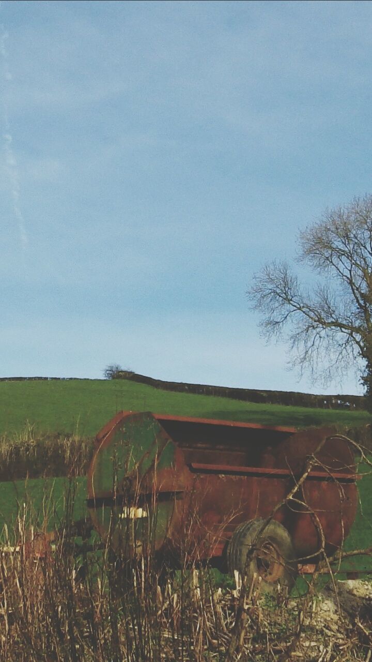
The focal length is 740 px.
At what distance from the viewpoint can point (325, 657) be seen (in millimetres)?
6020

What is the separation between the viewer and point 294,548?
8.48 metres

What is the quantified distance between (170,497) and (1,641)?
2.46 metres

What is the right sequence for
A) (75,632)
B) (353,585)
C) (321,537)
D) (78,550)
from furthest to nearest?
(353,585)
(78,550)
(75,632)
(321,537)

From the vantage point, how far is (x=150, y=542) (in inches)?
194

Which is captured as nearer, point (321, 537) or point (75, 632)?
point (321, 537)

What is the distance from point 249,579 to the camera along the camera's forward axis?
679 cm

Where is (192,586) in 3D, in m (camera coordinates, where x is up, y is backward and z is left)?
(-1.78, -5.15, -0.05)

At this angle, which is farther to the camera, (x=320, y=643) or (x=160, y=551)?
(x=160, y=551)

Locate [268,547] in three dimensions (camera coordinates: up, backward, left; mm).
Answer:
(-2343, -7984, -891)

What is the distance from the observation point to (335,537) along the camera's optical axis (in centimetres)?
980

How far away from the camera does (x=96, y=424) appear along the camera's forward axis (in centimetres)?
3203

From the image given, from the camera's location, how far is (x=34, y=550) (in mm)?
5867

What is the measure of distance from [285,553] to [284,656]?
11.9ft

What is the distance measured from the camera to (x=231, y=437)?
33.8 ft

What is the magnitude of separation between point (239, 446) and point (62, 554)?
17.7ft

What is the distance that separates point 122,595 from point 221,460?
5.43 m

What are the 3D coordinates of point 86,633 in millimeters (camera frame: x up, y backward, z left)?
(-2526, -6168, 831)

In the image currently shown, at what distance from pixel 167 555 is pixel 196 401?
3417cm

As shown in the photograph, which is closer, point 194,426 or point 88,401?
point 194,426

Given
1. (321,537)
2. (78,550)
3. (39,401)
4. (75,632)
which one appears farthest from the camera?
(39,401)

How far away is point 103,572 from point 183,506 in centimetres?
227

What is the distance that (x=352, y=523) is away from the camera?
9992 mm
